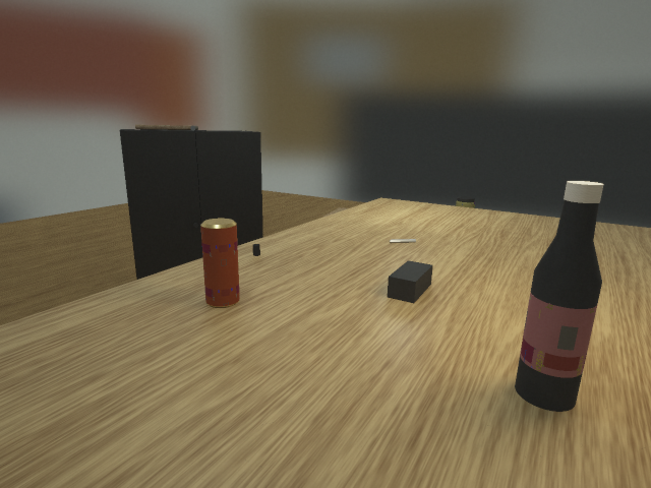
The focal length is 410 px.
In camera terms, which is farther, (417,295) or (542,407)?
(417,295)

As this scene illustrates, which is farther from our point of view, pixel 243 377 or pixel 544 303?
pixel 243 377

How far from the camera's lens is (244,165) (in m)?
2.246

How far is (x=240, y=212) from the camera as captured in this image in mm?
2306

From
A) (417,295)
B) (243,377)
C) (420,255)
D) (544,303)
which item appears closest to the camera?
(544,303)

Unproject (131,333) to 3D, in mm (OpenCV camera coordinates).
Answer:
(-264, 122, 562)

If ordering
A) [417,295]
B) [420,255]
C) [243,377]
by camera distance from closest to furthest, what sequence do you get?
[243,377]
[417,295]
[420,255]

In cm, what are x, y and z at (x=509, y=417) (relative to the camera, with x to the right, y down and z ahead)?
(18.4, 17.4, 41.2)

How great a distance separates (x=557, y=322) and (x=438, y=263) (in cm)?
47.7

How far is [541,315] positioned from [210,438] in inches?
13.40

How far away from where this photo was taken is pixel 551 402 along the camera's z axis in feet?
1.379

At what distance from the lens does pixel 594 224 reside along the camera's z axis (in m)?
0.385

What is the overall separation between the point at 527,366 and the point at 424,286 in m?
0.294

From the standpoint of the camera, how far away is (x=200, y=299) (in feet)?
2.219

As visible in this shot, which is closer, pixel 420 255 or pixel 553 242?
pixel 553 242

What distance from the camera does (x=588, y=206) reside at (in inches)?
14.91

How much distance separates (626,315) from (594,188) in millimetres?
390

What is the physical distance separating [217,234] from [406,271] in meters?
0.322

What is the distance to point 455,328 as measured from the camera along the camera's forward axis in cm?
59.3

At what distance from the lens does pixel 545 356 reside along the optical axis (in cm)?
41.3

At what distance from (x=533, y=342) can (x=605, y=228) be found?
1.028 m

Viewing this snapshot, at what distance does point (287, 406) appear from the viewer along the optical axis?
0.424 metres

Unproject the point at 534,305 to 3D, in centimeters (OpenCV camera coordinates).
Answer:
(21.2, 6.3, 41.8)
